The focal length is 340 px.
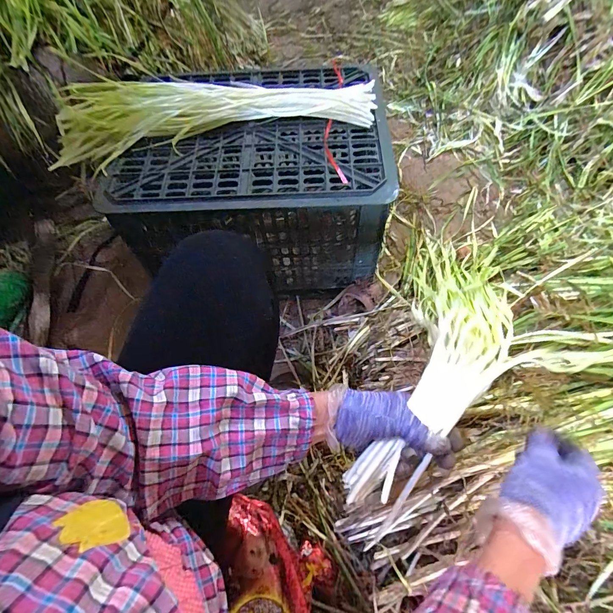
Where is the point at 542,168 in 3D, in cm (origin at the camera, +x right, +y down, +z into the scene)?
(65.1, -38.2, 93.0)

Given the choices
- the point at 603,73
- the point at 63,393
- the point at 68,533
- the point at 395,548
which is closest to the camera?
the point at 68,533

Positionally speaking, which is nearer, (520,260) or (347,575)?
(347,575)

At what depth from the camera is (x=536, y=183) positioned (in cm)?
91.7

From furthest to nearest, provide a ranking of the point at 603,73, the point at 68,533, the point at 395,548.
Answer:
the point at 603,73
the point at 395,548
the point at 68,533

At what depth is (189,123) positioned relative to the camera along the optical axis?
0.597 meters

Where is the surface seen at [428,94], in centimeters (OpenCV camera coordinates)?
(37.1, -64.6, 102.5)

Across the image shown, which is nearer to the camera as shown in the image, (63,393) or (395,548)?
(63,393)

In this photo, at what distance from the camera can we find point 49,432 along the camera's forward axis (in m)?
0.225

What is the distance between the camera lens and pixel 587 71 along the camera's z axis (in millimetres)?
847

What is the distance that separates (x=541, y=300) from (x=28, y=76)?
109.1 centimetres

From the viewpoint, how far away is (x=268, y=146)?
0.599 meters

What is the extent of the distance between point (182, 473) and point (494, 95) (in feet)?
3.972

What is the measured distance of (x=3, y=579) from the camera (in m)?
0.170

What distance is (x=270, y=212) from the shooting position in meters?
0.547

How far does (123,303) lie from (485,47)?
123.9cm

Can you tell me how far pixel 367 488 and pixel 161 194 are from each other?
0.517 m

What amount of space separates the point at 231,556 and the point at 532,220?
95.1 centimetres

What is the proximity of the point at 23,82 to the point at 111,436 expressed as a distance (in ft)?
2.698

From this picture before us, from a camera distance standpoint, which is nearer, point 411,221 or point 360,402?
point 360,402

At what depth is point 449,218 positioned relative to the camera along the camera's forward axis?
34.70 inches

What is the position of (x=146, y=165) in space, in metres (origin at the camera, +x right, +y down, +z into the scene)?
(-0.277, -0.243, 0.582)

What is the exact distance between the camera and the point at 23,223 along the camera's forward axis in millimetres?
884
